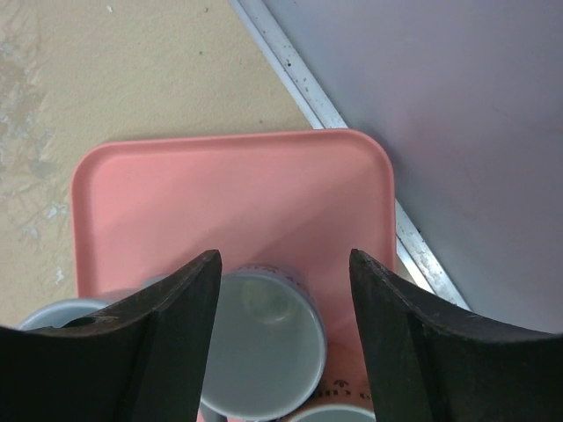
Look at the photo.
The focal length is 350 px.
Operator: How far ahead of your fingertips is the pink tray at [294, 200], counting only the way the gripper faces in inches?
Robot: 3 inches
